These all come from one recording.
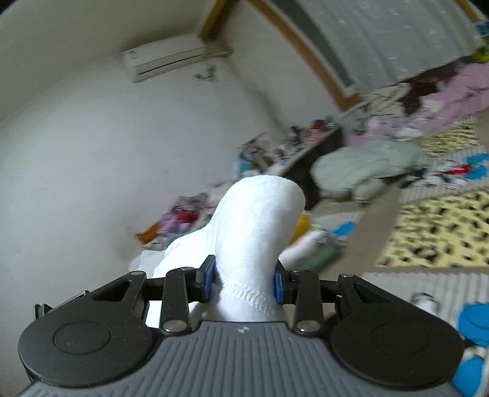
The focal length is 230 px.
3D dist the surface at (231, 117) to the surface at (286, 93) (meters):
0.6
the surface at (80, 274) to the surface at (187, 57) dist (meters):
2.1
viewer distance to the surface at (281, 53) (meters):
1.7
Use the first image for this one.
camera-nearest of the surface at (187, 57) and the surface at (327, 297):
surface at (327, 297)
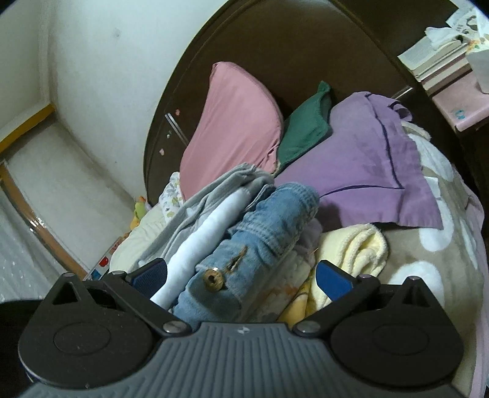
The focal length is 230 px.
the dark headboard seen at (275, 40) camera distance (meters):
0.5
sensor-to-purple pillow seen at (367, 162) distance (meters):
0.2
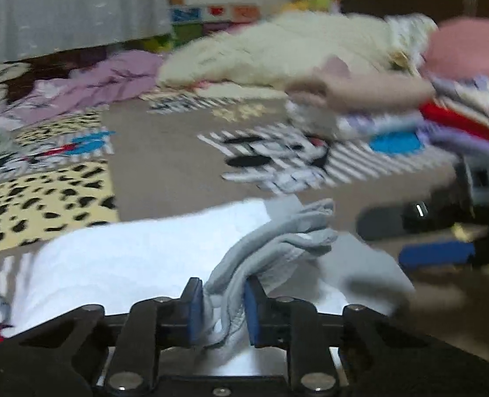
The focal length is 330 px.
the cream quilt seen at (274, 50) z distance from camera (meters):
0.9
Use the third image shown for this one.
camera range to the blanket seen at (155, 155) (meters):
0.5
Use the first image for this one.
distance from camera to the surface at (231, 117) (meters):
2.1
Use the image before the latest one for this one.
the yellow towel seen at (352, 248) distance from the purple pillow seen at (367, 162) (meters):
0.1
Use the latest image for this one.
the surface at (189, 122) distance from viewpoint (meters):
0.7
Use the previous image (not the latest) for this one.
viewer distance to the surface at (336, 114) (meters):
0.3
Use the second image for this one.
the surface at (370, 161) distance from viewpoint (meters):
0.2
